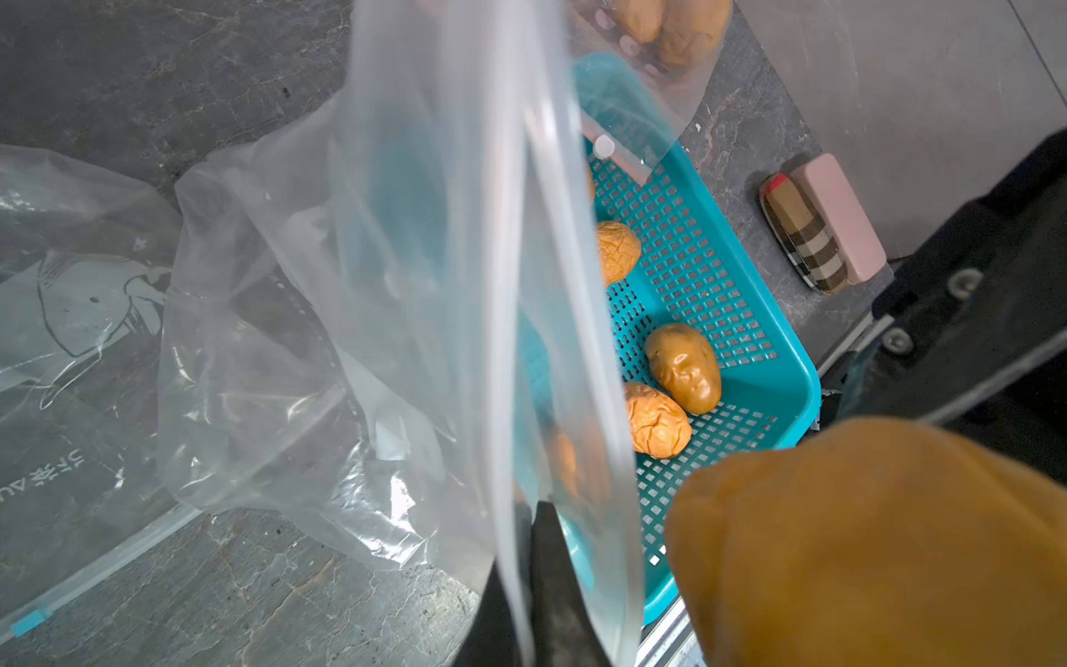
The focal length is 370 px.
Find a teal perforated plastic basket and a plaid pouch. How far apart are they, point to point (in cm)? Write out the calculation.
Teal perforated plastic basket: pixel (694, 281), depth ≈ 36.3 cm
Plaid pouch: pixel (798, 225), depth ≈ 45.5 cm
Gap across the image ≈ 18.2 cm
Depth gap = 45.5 - 36.3 = 9.2 cm
Distance = √(gap across the image² + depth gap²) = √(18.2² + 9.2²) = 20.4 cm
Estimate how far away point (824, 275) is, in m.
0.46
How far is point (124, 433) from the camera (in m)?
0.27
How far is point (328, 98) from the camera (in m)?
0.34
